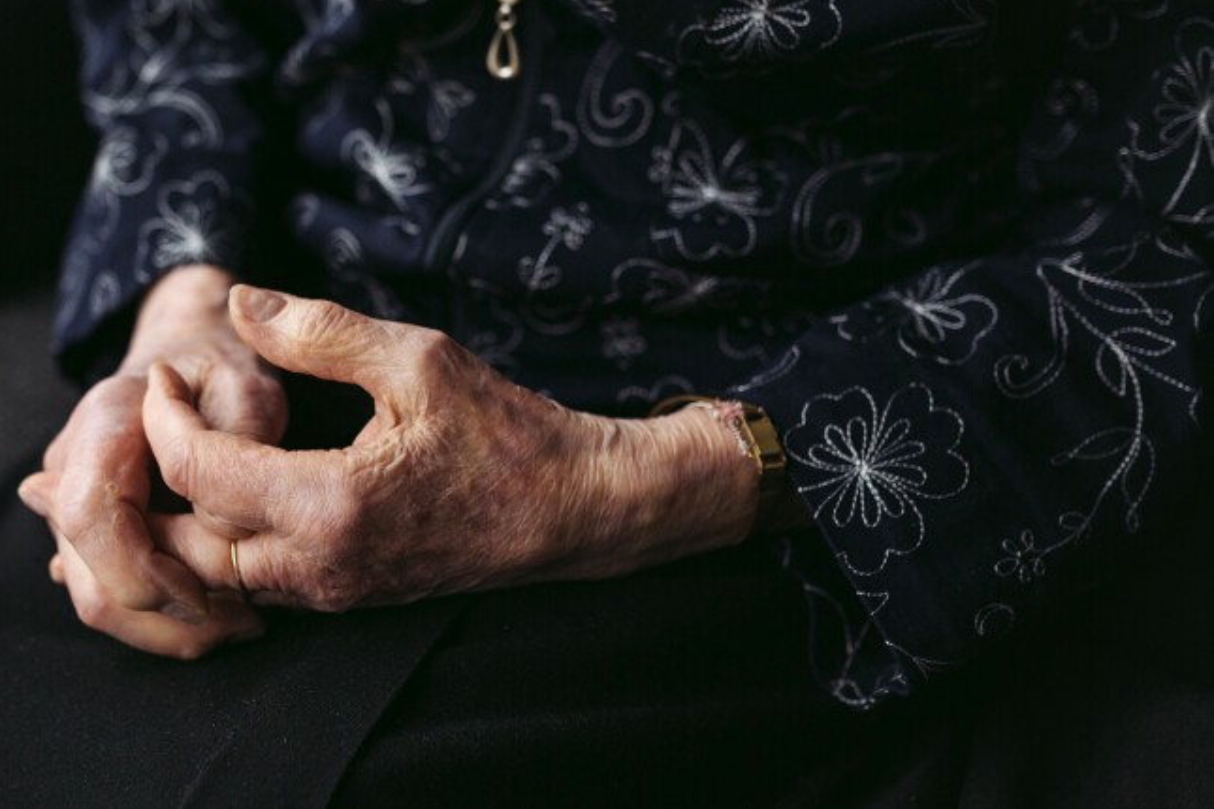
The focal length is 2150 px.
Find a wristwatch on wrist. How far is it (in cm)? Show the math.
Pixel: (759, 454)
Edges: (695, 394), (802, 523)
Apparent size = √((802 - 695)² + (523 - 394)²) = 168 px
Physical size ≈ 6.0 cm
Distance from the camera = focal length · physical size / apparent size = 2150 · 6.0 / 168 = 76.8 cm
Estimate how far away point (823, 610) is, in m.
0.770
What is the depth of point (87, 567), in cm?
75.8
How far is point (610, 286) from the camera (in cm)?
82.2
